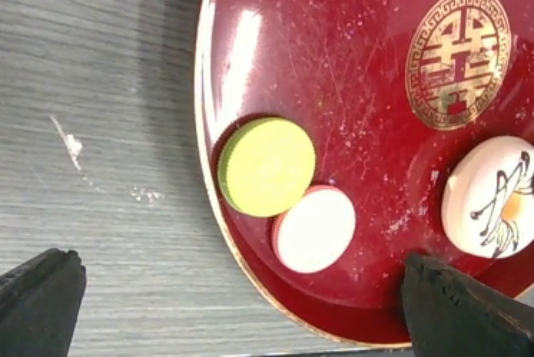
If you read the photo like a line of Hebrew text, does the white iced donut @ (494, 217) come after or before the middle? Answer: before
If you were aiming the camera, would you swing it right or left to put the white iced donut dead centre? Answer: right
